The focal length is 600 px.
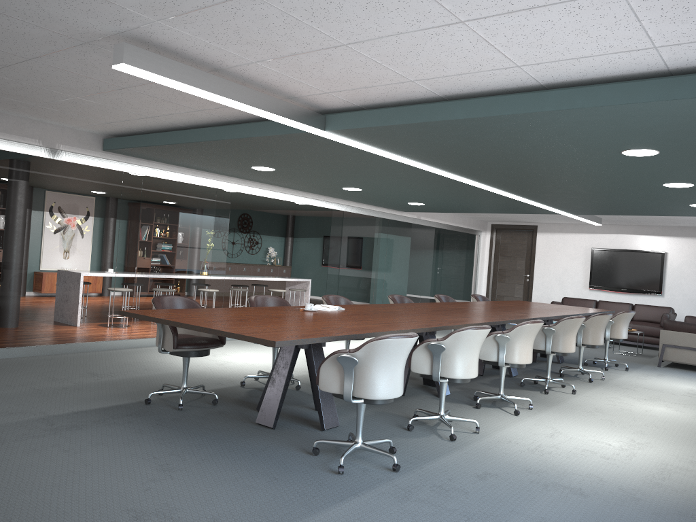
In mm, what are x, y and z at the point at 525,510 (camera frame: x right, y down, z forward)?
(850, 1199, 2894)

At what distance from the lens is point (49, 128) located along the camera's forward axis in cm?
562

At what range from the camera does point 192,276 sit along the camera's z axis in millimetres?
7140

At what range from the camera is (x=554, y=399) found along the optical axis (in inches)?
218

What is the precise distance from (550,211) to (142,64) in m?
6.71

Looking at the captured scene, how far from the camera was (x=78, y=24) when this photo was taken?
2.96m

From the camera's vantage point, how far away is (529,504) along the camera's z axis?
2.97 m

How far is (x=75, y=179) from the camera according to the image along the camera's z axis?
5931mm

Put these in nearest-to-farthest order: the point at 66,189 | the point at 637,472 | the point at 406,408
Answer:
the point at 637,472 < the point at 406,408 < the point at 66,189

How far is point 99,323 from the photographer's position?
6.23 meters

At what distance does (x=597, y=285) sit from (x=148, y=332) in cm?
875

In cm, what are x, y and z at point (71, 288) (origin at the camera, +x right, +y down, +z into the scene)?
(-274, 27, 597)

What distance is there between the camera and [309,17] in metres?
2.66

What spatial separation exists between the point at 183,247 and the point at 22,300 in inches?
73.6

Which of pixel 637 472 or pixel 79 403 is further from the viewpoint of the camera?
pixel 79 403

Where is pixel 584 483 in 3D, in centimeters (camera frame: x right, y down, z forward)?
(131, 123, 334)

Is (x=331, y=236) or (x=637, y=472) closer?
(x=637, y=472)

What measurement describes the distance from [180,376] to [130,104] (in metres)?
2.33

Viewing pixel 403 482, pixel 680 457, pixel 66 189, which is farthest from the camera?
pixel 66 189

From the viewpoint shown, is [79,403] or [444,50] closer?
[444,50]

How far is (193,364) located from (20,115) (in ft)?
9.00

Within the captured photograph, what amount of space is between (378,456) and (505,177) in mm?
3265

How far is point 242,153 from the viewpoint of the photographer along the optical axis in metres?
5.55
